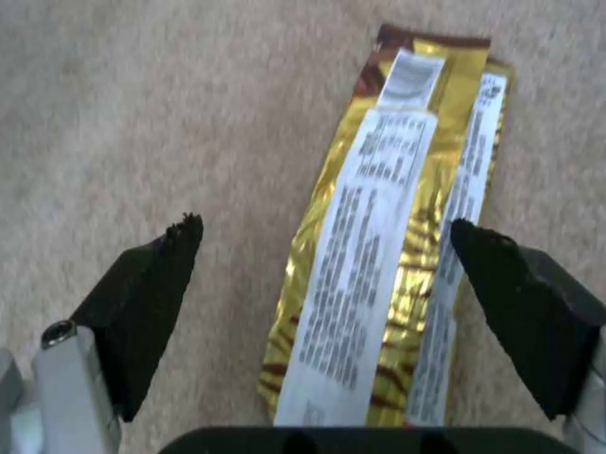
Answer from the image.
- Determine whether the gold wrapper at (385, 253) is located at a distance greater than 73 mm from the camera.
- yes
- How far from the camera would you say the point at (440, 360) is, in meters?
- It's roughly 0.128 m from the lens.
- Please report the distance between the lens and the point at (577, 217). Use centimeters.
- Maybe 14.7 cm.
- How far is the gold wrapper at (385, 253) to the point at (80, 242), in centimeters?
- I'd say 16.2 cm.
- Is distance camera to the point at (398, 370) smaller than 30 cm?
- yes
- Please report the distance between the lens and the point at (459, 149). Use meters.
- Looks like 0.146 m.
